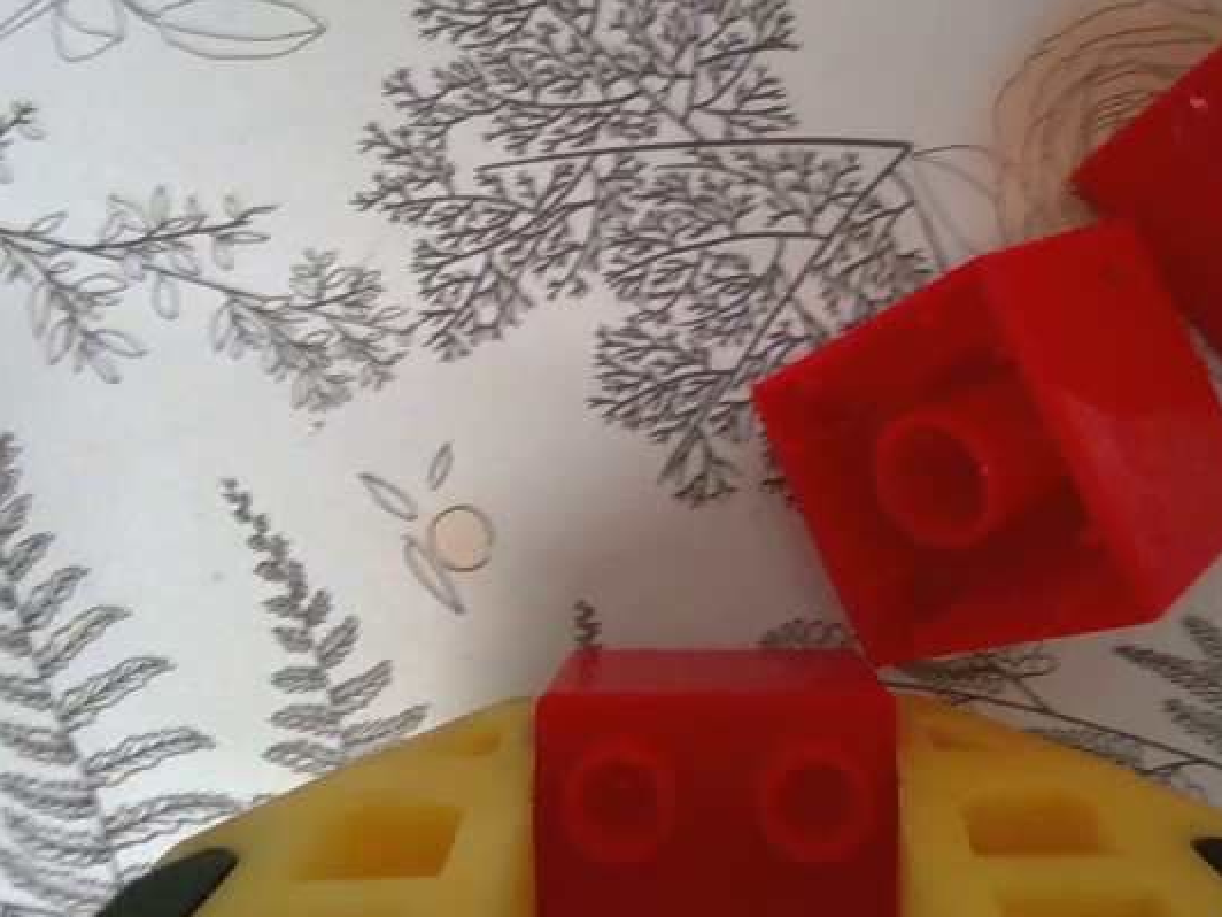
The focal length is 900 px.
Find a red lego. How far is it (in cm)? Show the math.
Location: (717, 787)
Endpoints: (536, 802), (896, 802)
Apparent size = 896 - 536 = 360 px
Real size ≈ 3.1 cm
Depth = focal length × real size / apparent size = 900 × 3.1 / 360 = 7.8 cm
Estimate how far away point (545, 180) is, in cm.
10.5
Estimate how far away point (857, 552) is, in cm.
9.2
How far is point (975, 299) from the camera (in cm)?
7.3
